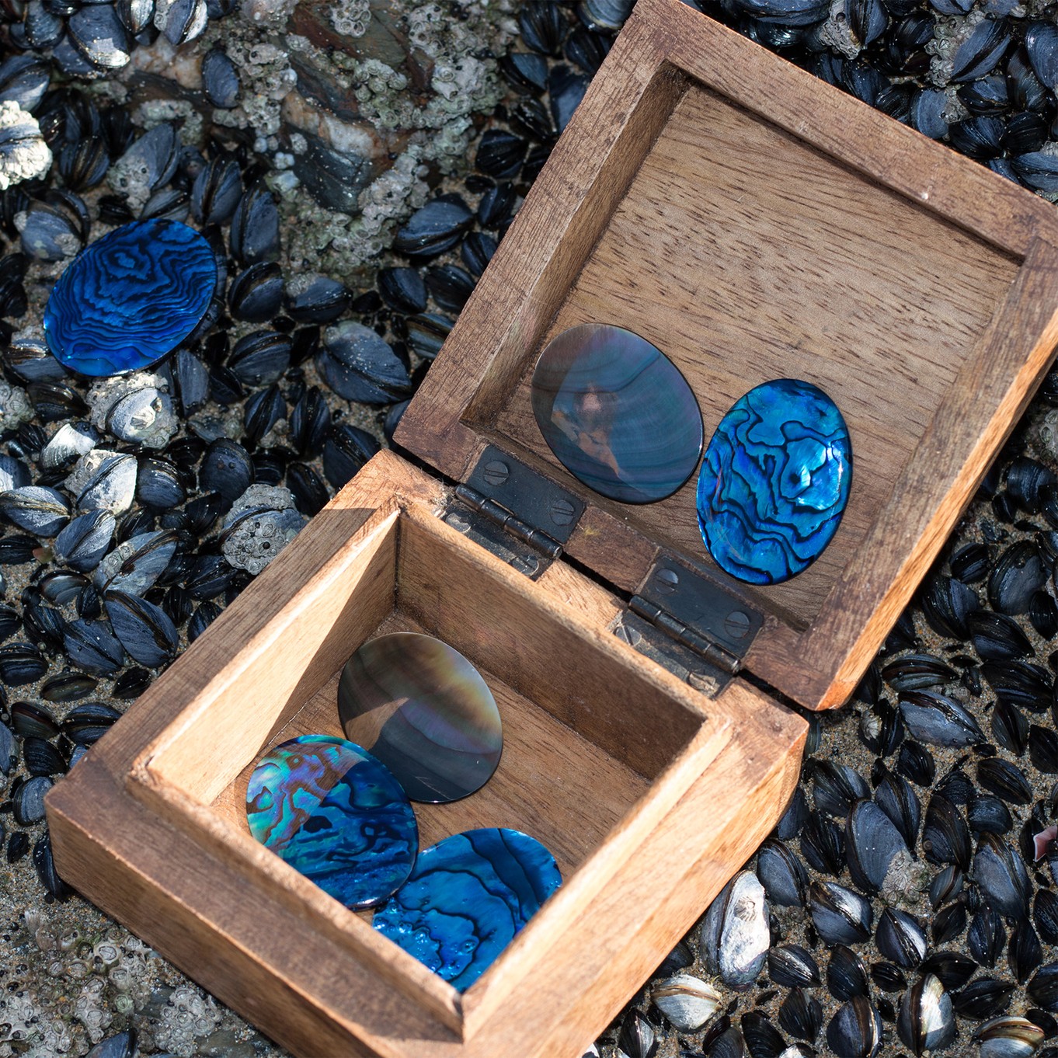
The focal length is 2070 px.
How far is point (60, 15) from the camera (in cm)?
46.1
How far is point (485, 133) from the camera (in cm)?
47.0
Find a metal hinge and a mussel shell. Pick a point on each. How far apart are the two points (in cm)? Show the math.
Metal hinge: at (513, 512), depth ≈ 40.3 cm
Mussel shell: at (736, 931), depth ≈ 40.0 cm
Offset in the image plane ≈ 9.2 cm
Depth offset = 40.3 - 40.0 = 0.3 cm
Straight-line distance = √(offset in the image plane² + depth offset²) = √(9.2² + 0.3²) = 9.2 cm
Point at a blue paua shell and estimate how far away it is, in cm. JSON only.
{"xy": [774, 481], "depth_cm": 39.4}
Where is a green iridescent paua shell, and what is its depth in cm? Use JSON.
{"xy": [333, 817], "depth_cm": 39.6}
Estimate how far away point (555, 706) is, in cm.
40.8
